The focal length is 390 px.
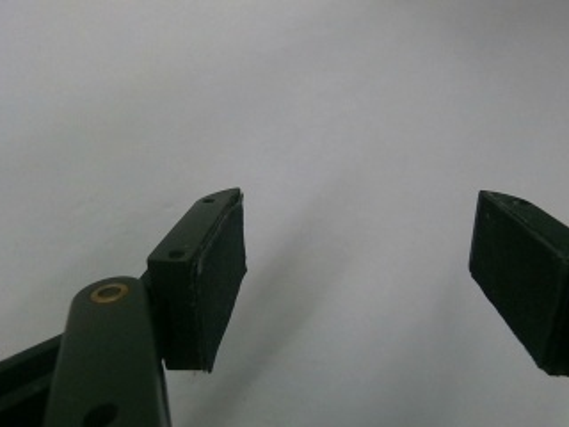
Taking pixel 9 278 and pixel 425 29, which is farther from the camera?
pixel 425 29

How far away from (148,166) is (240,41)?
3.01 inches

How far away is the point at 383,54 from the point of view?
0.632 feet

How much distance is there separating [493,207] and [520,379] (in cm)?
9.2

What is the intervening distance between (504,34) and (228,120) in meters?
0.166

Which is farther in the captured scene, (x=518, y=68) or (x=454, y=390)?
(x=518, y=68)

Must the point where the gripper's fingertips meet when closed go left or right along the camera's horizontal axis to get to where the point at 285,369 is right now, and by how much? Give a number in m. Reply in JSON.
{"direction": "left", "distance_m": 0.020}

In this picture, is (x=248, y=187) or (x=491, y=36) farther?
(x=491, y=36)

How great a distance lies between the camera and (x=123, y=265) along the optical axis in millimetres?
141

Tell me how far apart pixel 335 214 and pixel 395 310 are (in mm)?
45

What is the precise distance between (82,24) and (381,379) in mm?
194

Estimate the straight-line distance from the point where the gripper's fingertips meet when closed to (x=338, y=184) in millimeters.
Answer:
54

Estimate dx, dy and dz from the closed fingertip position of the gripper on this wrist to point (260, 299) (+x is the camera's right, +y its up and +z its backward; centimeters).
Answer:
(-2.9, -2.9, -3.1)

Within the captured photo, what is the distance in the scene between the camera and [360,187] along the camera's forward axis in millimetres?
163

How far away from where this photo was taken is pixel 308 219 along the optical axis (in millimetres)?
155

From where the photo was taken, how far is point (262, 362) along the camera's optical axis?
0.134 metres

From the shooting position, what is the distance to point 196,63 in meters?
0.178

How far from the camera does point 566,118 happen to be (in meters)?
0.191

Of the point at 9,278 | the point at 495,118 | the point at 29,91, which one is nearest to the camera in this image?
the point at 9,278

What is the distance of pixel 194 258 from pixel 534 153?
0.182 meters

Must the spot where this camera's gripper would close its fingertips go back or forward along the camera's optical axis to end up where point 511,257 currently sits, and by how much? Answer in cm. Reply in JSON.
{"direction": "back", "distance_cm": 2.8}

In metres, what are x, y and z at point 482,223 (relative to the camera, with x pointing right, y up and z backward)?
(0.051, -0.003, -0.095)

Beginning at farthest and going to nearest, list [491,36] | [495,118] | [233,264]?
[491,36], [495,118], [233,264]

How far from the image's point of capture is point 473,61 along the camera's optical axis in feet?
0.651

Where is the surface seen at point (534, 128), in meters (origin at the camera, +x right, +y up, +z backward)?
(0.128, 0.043, -0.186)

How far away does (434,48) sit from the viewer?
198 millimetres

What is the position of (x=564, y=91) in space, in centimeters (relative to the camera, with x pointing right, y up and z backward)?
(15.5, 6.7, -19.8)
